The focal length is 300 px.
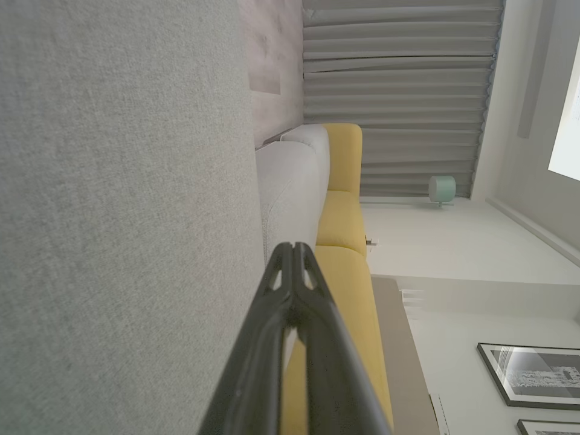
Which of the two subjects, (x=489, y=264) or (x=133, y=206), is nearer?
(x=133, y=206)

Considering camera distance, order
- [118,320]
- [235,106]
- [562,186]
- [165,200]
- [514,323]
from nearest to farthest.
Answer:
[118,320] < [165,200] < [235,106] < [514,323] < [562,186]

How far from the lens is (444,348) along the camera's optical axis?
67.86 inches

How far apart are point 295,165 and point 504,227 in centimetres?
266.4

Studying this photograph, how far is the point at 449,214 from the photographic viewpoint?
3130mm

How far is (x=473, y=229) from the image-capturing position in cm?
273.6

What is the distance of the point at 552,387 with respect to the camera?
1400 millimetres

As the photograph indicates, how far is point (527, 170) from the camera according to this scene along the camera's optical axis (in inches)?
116.00

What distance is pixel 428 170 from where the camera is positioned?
11.799 feet

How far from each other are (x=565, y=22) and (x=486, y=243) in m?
2.08

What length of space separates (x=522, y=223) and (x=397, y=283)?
173.1 centimetres

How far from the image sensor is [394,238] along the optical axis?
259.8 cm

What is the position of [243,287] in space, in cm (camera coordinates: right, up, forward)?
(-5.1, -7.7, 31.8)

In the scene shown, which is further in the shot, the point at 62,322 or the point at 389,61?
the point at 389,61

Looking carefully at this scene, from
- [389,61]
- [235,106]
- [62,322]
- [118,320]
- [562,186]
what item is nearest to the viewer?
[62,322]

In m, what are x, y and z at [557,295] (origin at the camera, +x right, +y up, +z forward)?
(1.786, -0.517, 1.871)

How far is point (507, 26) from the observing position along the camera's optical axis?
9.550 feet

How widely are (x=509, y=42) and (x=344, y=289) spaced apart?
10.856ft

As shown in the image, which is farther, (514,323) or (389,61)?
(389,61)

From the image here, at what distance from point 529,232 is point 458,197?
1.10 meters

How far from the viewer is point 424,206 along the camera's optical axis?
11.231 ft

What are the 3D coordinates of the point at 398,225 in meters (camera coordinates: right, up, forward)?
(1.068, -0.075, 2.900)

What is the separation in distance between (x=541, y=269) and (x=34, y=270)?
273.7 cm
